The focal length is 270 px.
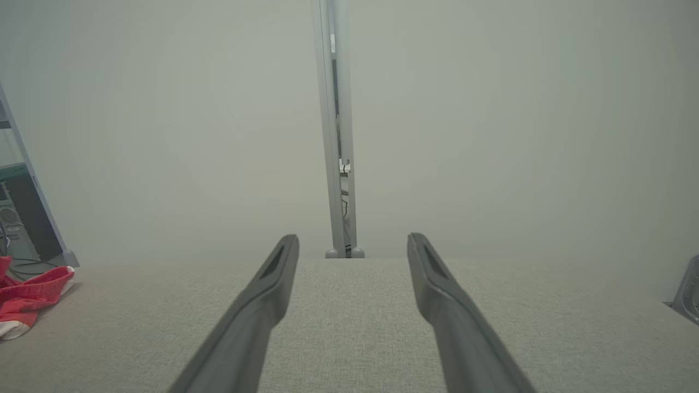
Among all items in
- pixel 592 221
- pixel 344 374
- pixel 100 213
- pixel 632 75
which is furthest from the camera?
pixel 100 213

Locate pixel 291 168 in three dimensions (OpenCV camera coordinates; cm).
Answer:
(-15.7, -12.9, 72.4)

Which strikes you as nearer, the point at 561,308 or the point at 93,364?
the point at 93,364

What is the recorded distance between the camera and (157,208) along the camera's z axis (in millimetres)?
799

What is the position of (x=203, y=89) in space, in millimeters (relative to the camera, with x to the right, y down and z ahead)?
(-368, -320, 675)

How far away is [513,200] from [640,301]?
39.0cm

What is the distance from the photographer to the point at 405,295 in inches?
14.13

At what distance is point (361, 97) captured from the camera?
25.87 inches

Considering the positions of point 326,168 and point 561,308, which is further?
point 326,168

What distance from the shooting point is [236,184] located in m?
0.75

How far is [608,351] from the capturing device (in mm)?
258

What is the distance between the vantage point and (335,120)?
2.244 feet

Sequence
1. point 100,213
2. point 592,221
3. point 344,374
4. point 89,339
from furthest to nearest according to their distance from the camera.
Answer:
point 100,213, point 592,221, point 89,339, point 344,374

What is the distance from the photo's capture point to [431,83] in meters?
0.63

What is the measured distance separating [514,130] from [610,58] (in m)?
0.23

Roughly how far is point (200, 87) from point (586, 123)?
929 mm

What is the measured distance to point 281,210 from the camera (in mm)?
765

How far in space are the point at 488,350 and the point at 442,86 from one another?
2.228 feet

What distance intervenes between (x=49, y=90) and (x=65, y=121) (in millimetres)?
89

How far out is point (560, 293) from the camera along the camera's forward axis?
350 millimetres

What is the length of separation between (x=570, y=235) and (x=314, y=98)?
0.75m

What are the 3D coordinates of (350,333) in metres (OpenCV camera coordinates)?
(0.000, 0.129, 0.295)

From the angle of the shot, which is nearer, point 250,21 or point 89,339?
point 89,339
